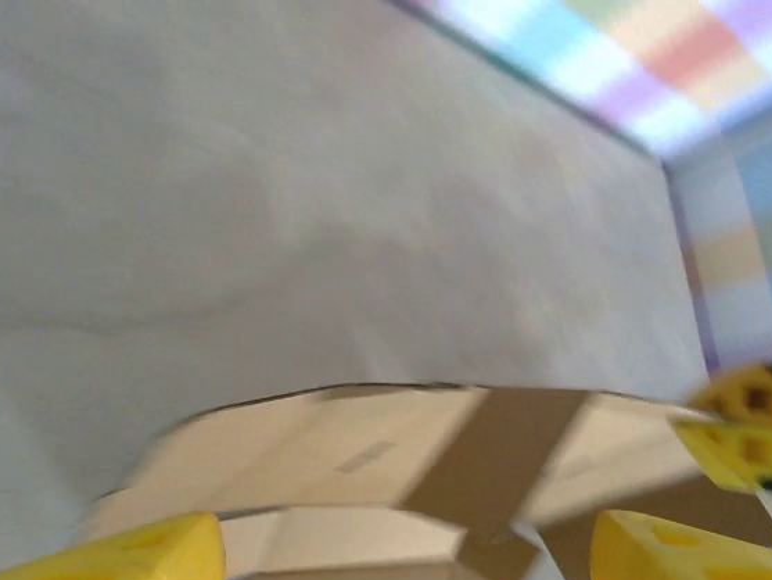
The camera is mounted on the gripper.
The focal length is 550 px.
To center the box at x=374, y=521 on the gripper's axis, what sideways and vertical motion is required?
left by 2cm, then down by 20cm
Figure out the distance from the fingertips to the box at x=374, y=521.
approximately 28cm
